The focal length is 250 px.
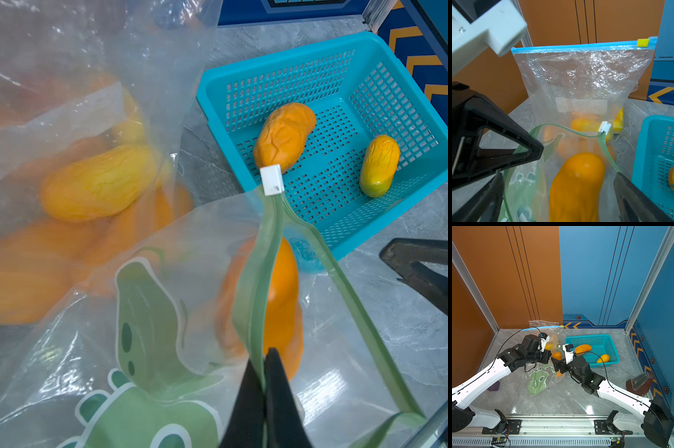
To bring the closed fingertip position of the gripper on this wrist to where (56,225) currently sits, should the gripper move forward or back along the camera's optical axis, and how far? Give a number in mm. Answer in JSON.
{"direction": "forward", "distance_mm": 171}

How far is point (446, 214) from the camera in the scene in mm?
427

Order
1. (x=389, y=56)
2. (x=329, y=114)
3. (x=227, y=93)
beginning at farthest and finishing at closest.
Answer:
(x=329, y=114)
(x=389, y=56)
(x=227, y=93)

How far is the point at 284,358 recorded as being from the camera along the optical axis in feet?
0.38

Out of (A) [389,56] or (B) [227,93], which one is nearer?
(B) [227,93]

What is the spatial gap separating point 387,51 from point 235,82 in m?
0.28

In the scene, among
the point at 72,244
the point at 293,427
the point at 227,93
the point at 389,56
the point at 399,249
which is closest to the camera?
the point at 293,427

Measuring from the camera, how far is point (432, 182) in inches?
12.27

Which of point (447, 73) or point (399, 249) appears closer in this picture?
point (399, 249)

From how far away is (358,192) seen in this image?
16.22 inches

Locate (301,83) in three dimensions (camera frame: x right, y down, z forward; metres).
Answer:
(0.127, -0.216, 0.391)

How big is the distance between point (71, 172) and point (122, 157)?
43mm

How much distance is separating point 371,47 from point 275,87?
195mm

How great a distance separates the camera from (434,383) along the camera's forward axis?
1.110 ft

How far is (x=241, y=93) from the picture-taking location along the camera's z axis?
0.35m

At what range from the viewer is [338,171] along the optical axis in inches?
16.52

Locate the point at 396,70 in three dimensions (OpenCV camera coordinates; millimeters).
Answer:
(290, -242, 374)

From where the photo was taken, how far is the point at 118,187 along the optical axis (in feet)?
0.86

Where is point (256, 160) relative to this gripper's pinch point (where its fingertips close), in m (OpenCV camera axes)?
(0.033, -0.136, 0.268)

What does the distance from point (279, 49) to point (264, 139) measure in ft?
0.86

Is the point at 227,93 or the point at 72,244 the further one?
the point at 227,93

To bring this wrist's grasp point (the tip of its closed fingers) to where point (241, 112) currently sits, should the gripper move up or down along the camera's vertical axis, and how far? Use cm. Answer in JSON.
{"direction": "up", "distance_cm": 20.7}

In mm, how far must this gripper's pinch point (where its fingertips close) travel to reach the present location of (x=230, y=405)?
163

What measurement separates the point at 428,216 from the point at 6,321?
0.61 m

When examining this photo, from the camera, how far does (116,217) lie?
0.28 meters

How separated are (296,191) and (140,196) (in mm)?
239

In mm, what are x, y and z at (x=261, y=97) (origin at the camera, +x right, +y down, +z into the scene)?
(59, -181, 373)
